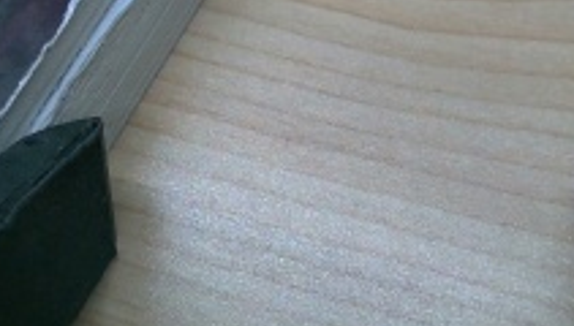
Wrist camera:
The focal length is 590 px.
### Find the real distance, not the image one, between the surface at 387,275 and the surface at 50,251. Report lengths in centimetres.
5.1

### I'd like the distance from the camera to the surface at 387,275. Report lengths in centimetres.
9.7

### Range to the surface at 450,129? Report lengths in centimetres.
10.6

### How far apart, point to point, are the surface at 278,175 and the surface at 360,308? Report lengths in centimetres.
2.6

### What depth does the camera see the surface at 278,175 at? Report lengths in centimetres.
10.5

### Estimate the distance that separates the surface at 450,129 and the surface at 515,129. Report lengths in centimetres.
1.2

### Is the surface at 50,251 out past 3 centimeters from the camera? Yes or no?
Yes.

